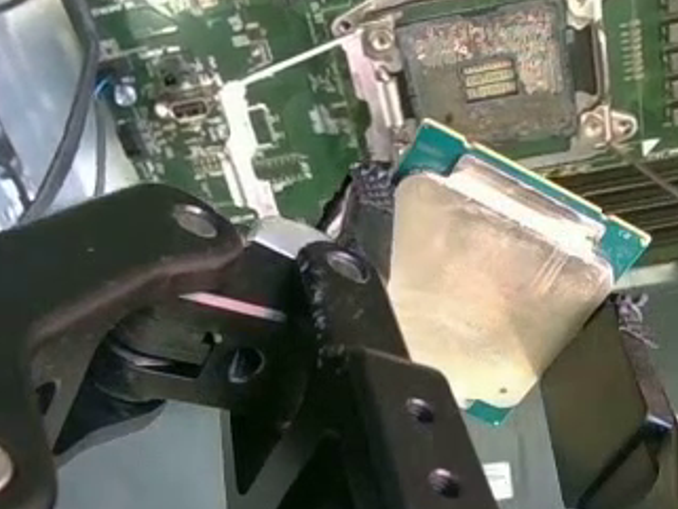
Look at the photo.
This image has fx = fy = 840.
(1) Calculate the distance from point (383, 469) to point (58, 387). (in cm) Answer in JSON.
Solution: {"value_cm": 3.5}
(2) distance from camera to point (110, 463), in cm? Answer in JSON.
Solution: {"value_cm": 32.4}
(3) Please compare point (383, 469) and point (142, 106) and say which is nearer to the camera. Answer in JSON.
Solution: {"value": "point (383, 469)"}
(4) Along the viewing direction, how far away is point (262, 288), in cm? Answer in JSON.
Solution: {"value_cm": 11.2}
